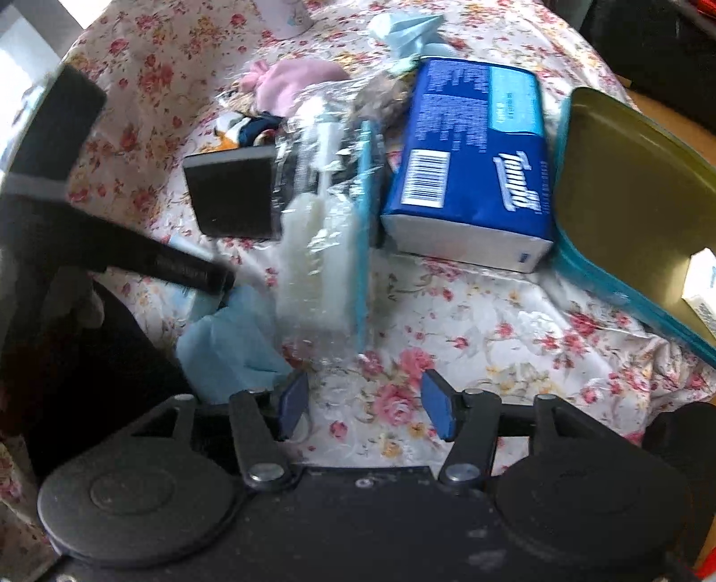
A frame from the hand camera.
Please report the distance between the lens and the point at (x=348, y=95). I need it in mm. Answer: Somewhere near 159 millimeters.
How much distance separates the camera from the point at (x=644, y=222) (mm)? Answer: 207 millimeters.
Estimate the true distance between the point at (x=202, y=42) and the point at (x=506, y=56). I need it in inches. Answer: That's roughly 15.6 inches.
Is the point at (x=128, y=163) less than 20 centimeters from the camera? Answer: No.
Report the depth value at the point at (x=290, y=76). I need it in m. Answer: Estimated at 0.246 meters.
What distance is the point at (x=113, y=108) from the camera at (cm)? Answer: Approximately 24.1 centimeters.
